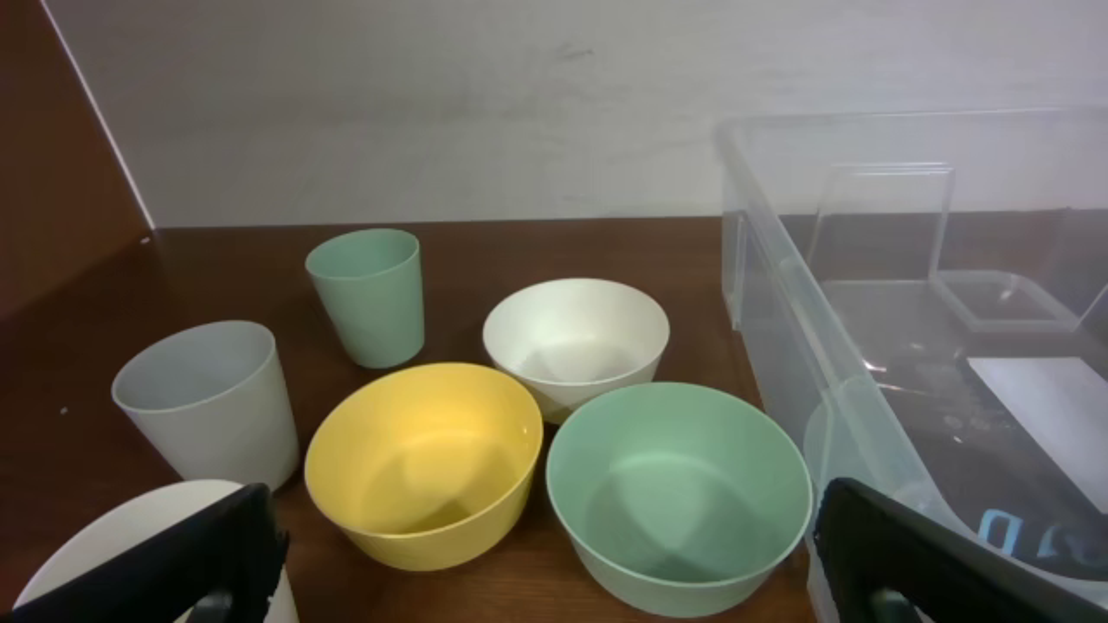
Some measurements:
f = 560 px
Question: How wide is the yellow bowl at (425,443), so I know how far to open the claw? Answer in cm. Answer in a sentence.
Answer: For the yellow bowl at (425,443), the width is 10.5cm.

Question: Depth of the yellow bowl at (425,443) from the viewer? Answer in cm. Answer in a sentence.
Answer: The depth of the yellow bowl at (425,443) is 31.4cm.

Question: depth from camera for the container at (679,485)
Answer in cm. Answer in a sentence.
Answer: The container at (679,485) is at a depth of 30.6cm.

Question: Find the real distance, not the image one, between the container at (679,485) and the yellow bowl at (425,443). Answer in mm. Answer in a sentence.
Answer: The segment joining the container at (679,485) and the yellow bowl at (425,443) has a length of 142mm.

